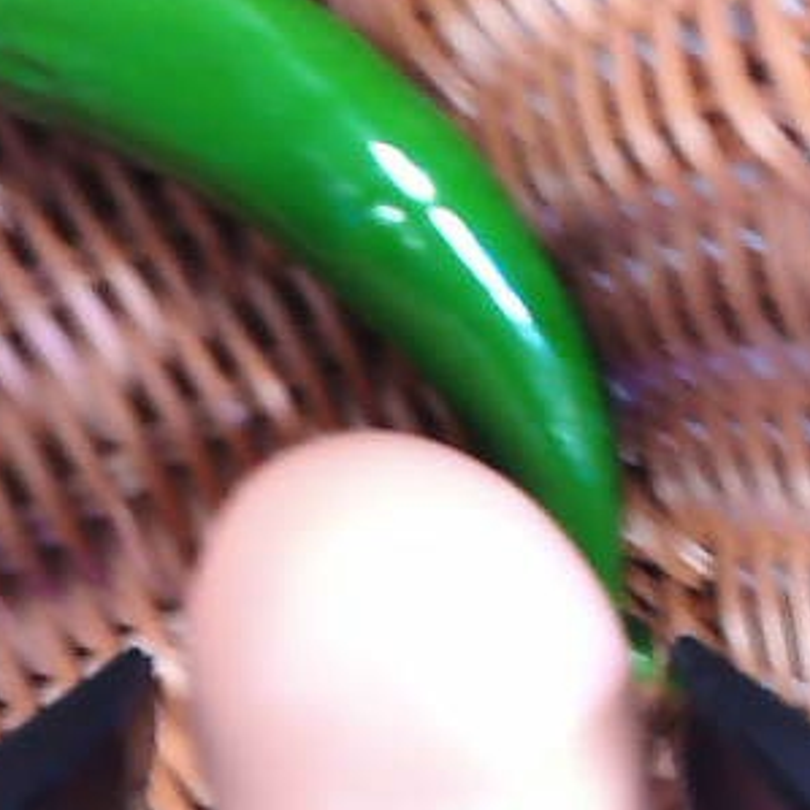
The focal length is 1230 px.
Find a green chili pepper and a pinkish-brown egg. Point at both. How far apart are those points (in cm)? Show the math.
Green chili pepper: pixel (147, 41), depth ≈ 10.6 cm
Pinkish-brown egg: pixel (415, 721), depth ≈ 11.0 cm
Offset across the image ≈ 6.4 cm
Depth offset = 11.0 - 10.6 = 0.4 cm
Distance = sqrt(offset across the image^2 + depth offset^2) = sqrt(6.4^2 + 0.4^2) = 6.4 cm
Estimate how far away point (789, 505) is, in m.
0.134
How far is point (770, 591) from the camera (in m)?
0.144
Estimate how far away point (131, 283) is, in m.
0.136
